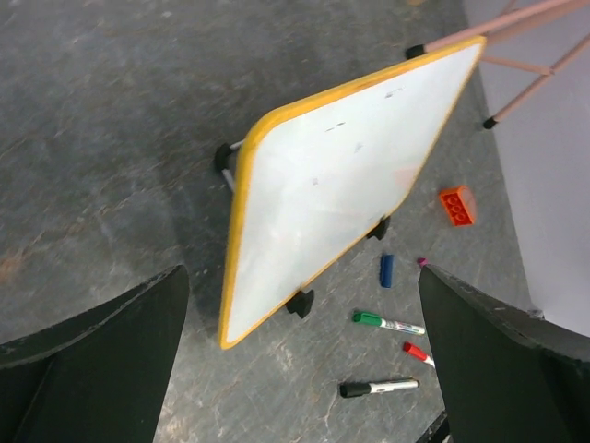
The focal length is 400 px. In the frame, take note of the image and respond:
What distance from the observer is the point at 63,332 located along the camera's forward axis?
0.086m

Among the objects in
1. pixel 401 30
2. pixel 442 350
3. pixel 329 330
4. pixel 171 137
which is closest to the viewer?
pixel 442 350

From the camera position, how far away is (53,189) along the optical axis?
0.272m

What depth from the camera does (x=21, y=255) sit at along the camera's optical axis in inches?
10.06

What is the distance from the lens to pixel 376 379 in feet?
1.512

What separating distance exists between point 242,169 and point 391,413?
40.4 cm

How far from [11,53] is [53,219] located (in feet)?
0.364

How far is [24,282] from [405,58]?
1.846 feet

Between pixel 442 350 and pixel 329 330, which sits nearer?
pixel 442 350

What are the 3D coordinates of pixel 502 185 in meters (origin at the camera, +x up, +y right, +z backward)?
(0.072, 0.424, -0.797)

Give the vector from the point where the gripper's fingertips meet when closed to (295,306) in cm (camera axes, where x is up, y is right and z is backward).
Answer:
(-6.1, -0.3, -22.6)

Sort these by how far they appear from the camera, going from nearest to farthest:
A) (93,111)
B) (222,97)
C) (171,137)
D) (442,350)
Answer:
1. (442,350)
2. (93,111)
3. (171,137)
4. (222,97)

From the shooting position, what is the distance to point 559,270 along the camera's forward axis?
800mm

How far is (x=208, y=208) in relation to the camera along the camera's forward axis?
34.7 centimetres

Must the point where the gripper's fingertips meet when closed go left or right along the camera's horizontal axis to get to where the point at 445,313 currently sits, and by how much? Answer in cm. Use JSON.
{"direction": "right", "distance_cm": 4.3}

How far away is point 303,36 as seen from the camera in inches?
18.00

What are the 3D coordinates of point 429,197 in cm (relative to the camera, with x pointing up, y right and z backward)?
(3.5, 20.1, -59.2)

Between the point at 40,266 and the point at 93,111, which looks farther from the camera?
the point at 93,111

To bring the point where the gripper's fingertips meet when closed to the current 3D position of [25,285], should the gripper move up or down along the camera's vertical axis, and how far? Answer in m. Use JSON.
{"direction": "down", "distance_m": 0.021}

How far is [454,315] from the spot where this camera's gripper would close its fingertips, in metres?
0.057

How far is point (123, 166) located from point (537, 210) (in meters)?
0.803

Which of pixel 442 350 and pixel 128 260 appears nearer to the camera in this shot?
pixel 442 350

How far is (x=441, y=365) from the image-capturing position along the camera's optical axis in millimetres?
124

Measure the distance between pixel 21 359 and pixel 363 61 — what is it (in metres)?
0.536

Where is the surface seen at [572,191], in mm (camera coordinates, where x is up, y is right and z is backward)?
(58, 539, -750)

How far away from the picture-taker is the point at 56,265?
0.877 ft

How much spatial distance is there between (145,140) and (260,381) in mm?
227
